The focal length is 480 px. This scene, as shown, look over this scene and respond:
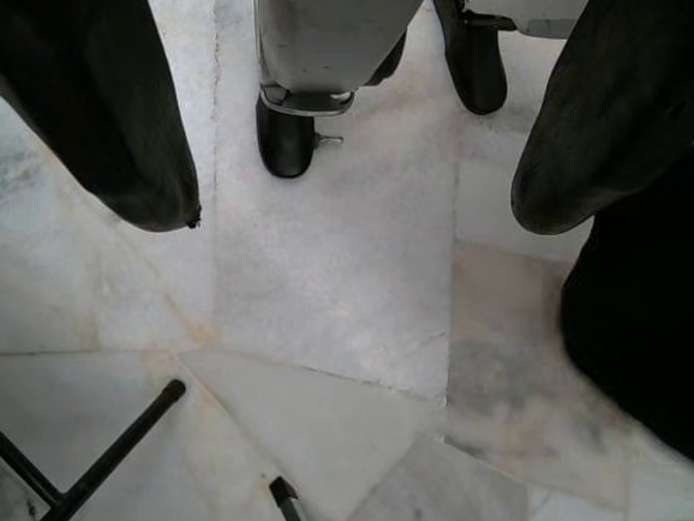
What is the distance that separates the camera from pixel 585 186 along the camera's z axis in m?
0.080

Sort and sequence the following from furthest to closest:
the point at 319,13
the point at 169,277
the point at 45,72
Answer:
the point at 169,277
the point at 319,13
the point at 45,72

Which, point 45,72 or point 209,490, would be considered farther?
point 209,490

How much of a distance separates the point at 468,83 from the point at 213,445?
57.9 cm

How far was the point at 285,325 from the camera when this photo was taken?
63.0 cm

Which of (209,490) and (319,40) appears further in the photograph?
(209,490)

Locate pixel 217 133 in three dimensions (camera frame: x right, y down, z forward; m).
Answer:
(-0.160, -0.157, 0.589)

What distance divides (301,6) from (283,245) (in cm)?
45.8

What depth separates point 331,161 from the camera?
61.3 cm

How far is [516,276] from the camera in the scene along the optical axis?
2.188ft

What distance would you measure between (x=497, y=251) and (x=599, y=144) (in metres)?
0.608

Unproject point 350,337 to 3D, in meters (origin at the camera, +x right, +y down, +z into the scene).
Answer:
(0.003, 0.105, 0.643)

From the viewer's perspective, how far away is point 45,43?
65 millimetres

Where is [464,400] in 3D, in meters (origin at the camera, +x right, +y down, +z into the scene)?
(0.166, 0.199, 0.676)

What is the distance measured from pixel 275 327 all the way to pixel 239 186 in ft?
0.615

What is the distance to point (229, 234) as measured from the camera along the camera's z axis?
608 millimetres

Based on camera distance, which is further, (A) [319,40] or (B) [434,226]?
(B) [434,226]

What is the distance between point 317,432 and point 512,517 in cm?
32.8

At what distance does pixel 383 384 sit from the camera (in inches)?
25.84

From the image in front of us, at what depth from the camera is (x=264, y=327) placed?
627 millimetres

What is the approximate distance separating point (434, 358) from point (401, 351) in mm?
48

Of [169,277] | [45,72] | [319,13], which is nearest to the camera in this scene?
[45,72]

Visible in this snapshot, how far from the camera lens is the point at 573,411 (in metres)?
0.703
